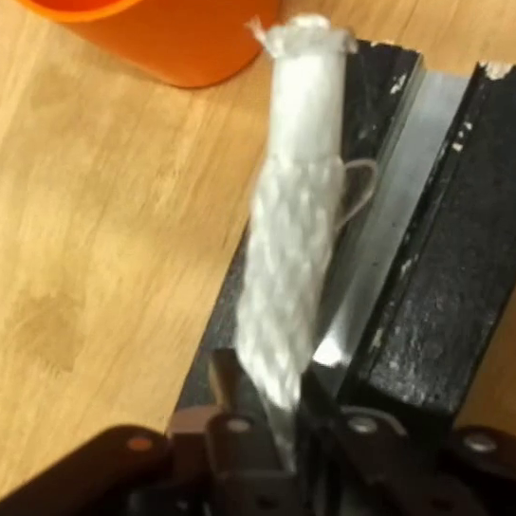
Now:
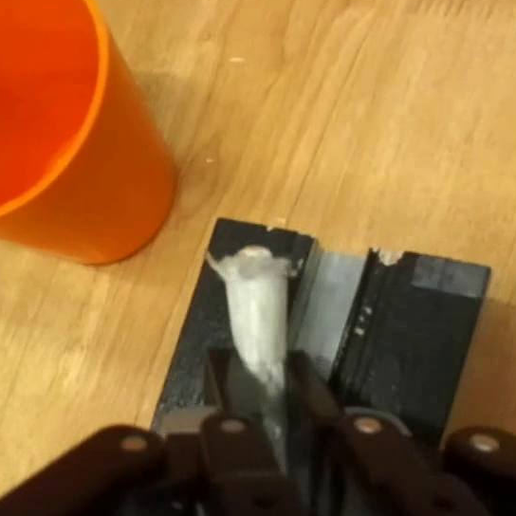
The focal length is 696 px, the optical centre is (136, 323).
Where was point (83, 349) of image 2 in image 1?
[176, 174]
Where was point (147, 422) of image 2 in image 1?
[236, 245]
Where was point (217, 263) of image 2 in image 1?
moved
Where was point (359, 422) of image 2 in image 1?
on the gripper
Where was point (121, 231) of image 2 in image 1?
[225, 46]
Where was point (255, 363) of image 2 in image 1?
moved
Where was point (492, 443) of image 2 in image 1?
on the gripper
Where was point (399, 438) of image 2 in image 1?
on the gripper
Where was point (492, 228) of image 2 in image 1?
out of view
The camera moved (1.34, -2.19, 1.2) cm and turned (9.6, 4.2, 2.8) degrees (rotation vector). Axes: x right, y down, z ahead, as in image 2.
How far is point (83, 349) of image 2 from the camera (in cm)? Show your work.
Match in image 1: (176, 174)
Lens distortion: small
With the camera's turn undone = (176, 174) rotated by (-9.6, -4.2, -2.8) degrees = (120, 292)
Disparity in y = 292 − 349 = -57 px
Pixels from centre = 292 − 323 = -31 px
Depth = (focal length × move down − pixels from centre × move ahead) ÷ disparity = (696 × (-2.19) − (-31) × 1.2) ÷ (-57) = (-1524.24 − (-37.2)) ÷ (-57) = -1487.04 ÷ (-57) = 26.1 cm
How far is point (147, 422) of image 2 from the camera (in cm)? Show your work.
Match in image 1: (236, 245)
Lens distortion: small
With the camera's turn undone = (236, 245) rotated by (-9.6, -4.2, -2.8) degrees = (183, 359)
Disparity in y = 359 − 422 = -63 px
Pixels from centre = 359 − 323 = 36 px
Depth = (focal length × move down − pixels from centre × move ahead) ÷ disparity = (696 × (-2.19) − 36 × 1.2) ÷ (-63) = (-1524.24 − 43.2) ÷ (-63) = -1567.44 ÷ (-63) = 24.9 cm
